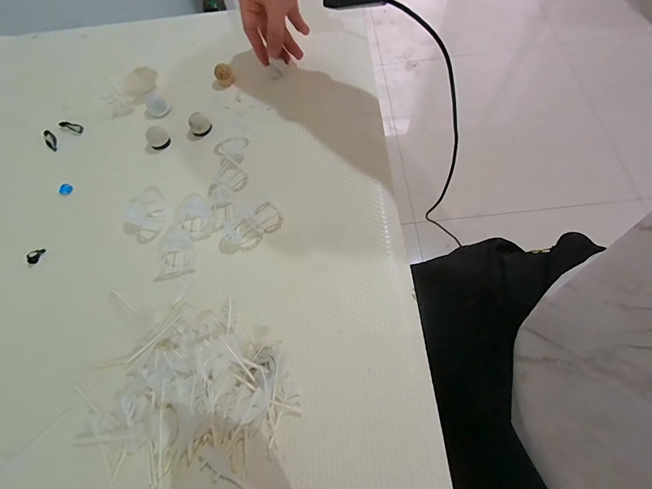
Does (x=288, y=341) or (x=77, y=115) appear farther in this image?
(x=77, y=115)

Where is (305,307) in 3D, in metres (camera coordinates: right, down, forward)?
(-0.022, 0.067, 0.346)

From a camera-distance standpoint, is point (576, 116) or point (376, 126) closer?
point (376, 126)

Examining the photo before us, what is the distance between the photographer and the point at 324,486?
0.29 metres

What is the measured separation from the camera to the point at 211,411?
0.969ft

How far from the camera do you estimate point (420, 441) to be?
0.29 metres

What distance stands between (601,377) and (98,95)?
2.232 ft

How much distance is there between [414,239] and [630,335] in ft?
2.95

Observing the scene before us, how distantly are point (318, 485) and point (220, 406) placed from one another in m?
0.11

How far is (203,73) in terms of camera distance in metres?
0.48

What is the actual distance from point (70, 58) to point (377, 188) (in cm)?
51.1

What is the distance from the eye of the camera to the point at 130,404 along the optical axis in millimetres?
310

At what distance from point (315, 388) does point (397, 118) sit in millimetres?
1275

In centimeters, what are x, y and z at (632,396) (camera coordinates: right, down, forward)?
(24.1, 11.9, 25.6)

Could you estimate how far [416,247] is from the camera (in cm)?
113.0

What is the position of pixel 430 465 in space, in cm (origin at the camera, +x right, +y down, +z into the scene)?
(9.2, 19.5, 28.7)

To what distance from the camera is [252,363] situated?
31.9 centimetres

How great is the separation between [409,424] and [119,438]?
0.27 metres

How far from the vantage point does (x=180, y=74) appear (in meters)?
0.48

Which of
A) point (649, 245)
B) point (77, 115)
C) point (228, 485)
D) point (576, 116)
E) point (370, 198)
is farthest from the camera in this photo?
point (576, 116)

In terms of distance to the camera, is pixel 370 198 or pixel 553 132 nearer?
pixel 370 198

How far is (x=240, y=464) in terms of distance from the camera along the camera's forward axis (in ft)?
0.96

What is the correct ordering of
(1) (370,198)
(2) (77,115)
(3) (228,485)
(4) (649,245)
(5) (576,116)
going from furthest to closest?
(5) (576,116) → (2) (77,115) → (1) (370,198) → (3) (228,485) → (4) (649,245)
